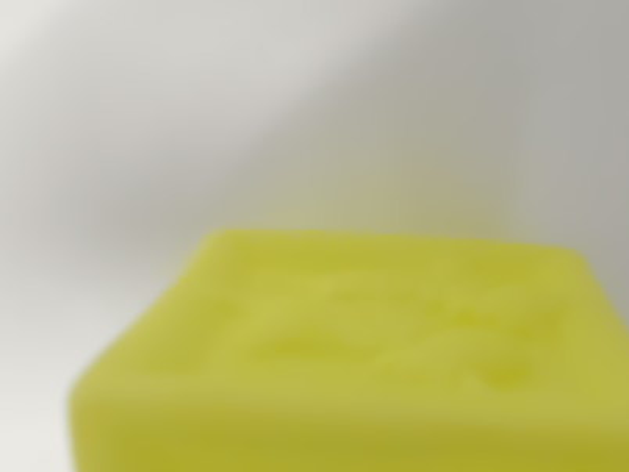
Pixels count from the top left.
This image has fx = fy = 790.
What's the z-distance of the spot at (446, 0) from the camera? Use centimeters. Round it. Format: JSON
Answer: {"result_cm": 12}
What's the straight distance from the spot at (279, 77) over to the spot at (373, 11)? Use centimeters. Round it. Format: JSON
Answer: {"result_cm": 2}
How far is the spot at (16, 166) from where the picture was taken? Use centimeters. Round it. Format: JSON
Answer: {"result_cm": 14}
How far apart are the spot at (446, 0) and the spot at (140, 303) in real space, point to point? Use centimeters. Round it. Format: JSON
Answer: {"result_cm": 7}
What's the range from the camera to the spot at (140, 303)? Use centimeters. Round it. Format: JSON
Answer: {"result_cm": 14}
